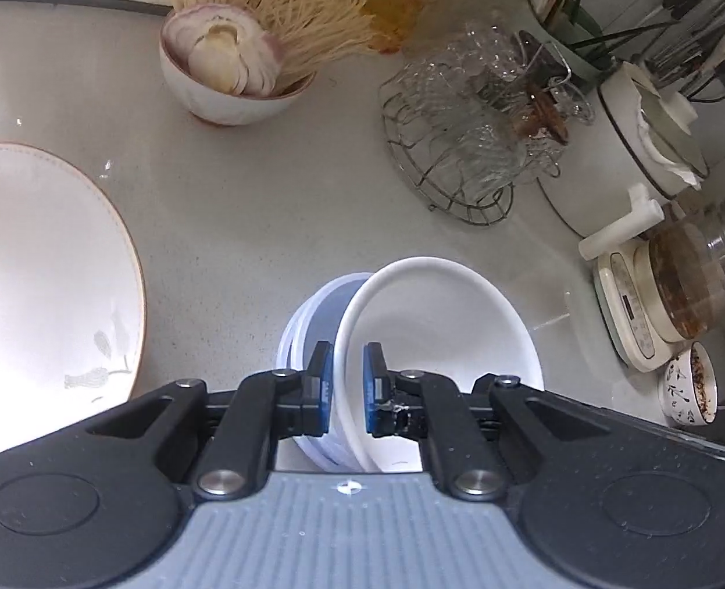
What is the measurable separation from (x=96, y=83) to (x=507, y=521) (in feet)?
1.191

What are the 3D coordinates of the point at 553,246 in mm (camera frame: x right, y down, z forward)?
(224, -53, 476)

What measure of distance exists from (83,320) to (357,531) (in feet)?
0.677

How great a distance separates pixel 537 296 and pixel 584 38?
13.84 inches

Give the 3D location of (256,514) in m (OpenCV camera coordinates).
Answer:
(-0.015, 0.032, 0.055)

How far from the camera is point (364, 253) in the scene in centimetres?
33.4

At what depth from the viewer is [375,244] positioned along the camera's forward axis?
343 mm

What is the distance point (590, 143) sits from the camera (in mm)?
433

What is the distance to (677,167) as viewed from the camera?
373 millimetres

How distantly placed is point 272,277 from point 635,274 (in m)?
0.468

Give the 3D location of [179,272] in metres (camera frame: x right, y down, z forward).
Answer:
(-0.114, -0.012, 0.257)

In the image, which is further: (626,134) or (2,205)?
(626,134)

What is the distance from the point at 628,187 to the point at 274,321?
1.342ft

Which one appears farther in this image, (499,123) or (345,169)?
(345,169)

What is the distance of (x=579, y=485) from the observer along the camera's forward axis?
0.058 m

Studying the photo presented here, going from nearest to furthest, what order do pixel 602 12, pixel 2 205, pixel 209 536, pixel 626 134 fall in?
pixel 209 536
pixel 2 205
pixel 626 134
pixel 602 12

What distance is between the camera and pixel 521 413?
3.48 inches

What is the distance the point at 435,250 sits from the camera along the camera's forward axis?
0.374m

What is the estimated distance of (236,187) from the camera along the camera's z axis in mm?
297

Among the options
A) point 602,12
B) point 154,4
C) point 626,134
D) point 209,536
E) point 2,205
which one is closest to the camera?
point 209,536

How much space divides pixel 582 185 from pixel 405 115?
23.3cm

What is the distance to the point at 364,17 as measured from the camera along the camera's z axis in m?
0.283

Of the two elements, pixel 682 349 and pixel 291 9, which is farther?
pixel 682 349
